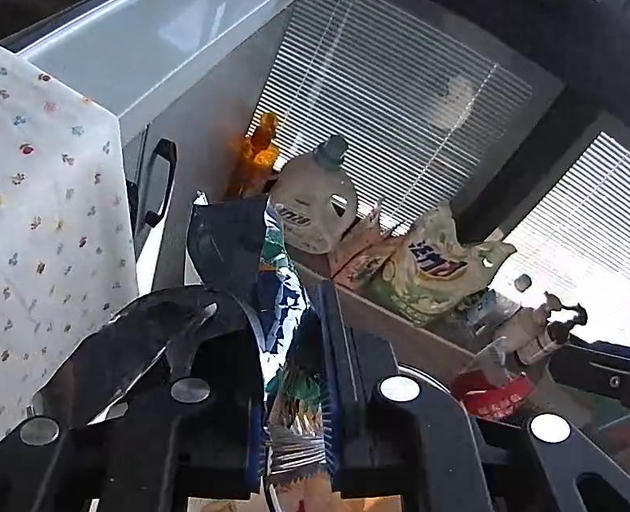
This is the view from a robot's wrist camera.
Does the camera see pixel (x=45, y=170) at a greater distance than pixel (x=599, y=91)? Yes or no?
no
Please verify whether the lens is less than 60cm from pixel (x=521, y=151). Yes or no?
no
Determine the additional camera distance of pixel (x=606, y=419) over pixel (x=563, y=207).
roughly 13.4cm
